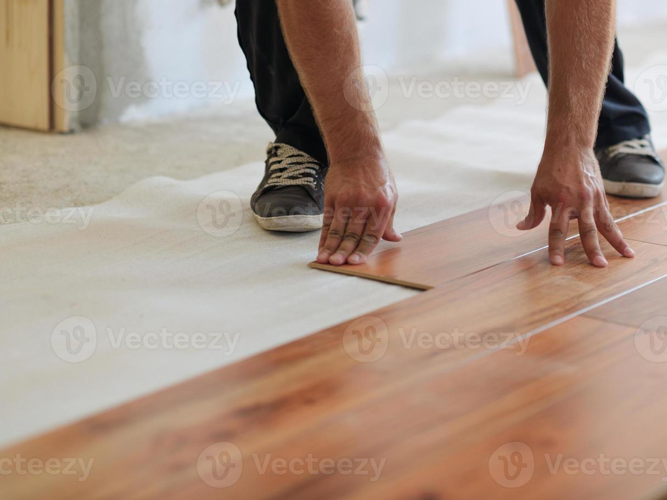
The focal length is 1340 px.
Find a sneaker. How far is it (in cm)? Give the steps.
Pixel: (290, 191)
Opposite edges: (287, 231), (293, 147)
Size in pixels = √((293 - 287)² + (231 - 147)²) = 84 px
Real size ≈ 12.5 cm
Depth = focal length × real size / size in pixels = 1340 × 12.5 / 84 = 199.4 cm
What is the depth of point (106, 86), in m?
2.699
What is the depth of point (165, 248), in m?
1.916
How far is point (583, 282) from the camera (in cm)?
174.2
